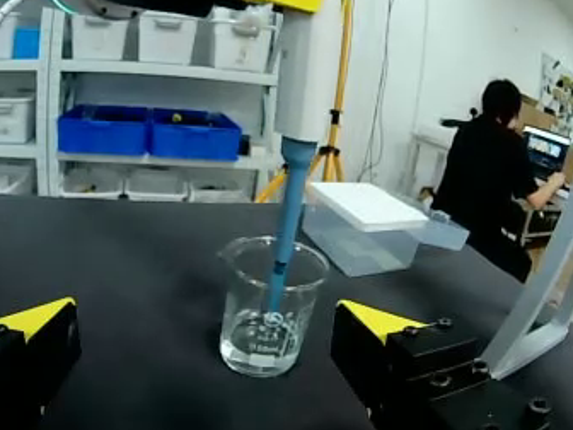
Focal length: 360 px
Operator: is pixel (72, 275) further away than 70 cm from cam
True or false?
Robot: False.
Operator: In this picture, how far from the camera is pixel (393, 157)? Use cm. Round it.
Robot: 266 cm.
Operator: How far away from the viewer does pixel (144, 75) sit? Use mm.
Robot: 1850 mm.
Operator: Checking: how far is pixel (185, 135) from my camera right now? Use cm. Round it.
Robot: 151 cm.
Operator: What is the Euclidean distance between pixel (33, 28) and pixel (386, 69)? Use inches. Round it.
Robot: 88 in.
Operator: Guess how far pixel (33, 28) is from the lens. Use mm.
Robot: 1174 mm.
